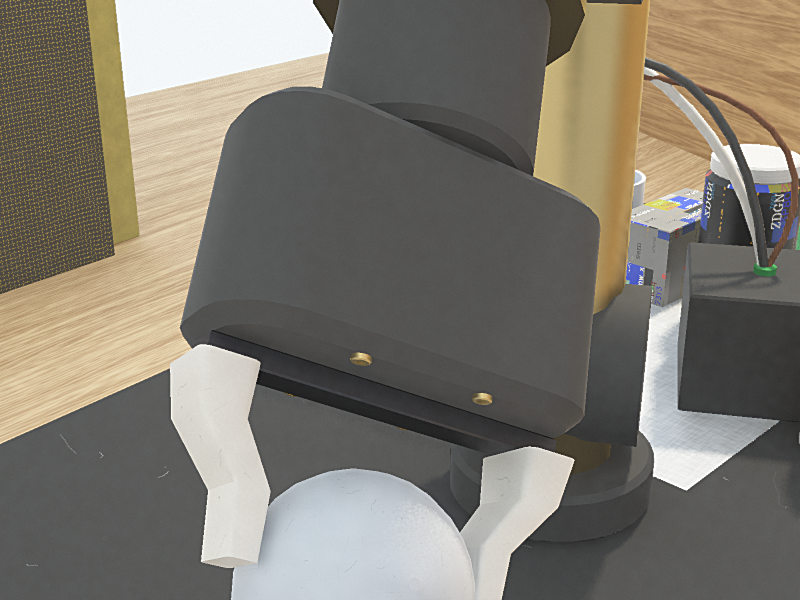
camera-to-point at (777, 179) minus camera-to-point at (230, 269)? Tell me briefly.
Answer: By about 682mm.
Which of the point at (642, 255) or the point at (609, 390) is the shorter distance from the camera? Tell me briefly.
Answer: Going with the point at (609, 390).
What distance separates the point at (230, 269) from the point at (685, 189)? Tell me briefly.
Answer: Around 946mm.
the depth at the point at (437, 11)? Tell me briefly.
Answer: Approximately 290mm.
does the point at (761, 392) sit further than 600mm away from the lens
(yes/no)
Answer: Yes.
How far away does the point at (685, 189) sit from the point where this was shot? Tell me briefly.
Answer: 1135mm or so.
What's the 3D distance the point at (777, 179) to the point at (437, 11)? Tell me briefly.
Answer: Straight line: 716mm.
